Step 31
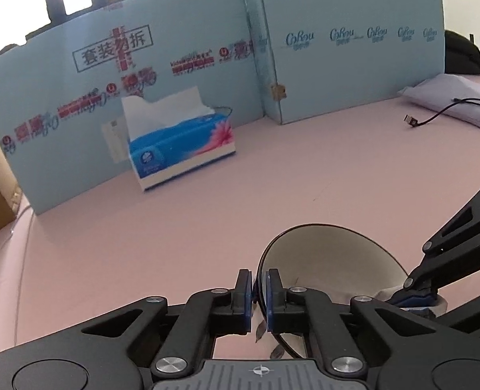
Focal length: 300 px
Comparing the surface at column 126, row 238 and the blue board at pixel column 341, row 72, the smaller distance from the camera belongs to the surface at column 126, row 238.
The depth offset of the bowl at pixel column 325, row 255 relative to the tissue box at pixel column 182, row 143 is -21.7 cm.
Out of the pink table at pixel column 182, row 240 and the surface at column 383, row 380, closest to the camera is the surface at column 383, row 380.
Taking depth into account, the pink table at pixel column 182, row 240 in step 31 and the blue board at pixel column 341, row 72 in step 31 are 41.1 cm apart.
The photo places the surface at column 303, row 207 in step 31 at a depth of 32.0 cm.
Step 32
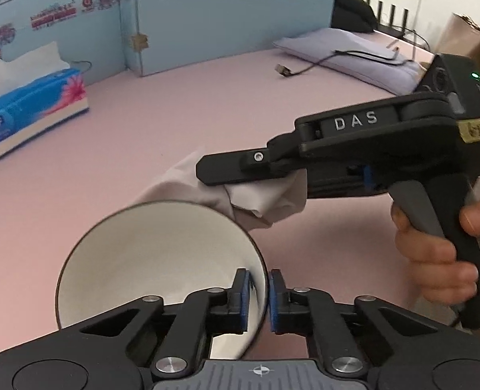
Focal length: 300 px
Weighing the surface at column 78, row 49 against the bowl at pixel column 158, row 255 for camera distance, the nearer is the bowl at pixel column 158, row 255.
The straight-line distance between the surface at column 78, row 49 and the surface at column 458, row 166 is 50.8 cm.
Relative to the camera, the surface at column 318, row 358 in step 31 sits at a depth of 6.2 cm.
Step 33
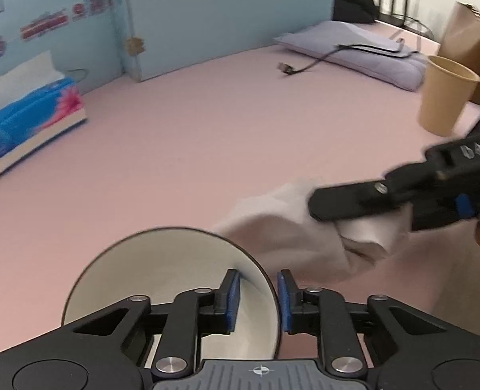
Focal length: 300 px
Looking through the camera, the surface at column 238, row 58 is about 48.8 cm away.
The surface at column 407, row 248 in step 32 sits 15.8 cm from the camera.
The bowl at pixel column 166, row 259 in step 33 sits 16.4 cm from the camera.
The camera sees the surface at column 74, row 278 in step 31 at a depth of 29.6 cm.
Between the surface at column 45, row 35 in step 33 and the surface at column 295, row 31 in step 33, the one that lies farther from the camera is the surface at column 295, row 31 in step 33.
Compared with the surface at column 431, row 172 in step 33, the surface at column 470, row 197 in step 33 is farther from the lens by 2.2 cm.
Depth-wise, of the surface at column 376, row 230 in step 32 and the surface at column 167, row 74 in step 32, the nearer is the surface at column 376, row 230 in step 32.
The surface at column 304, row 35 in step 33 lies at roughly 49.9 cm from the camera.
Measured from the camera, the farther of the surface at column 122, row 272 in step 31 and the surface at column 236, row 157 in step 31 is the surface at column 236, row 157 in step 31.
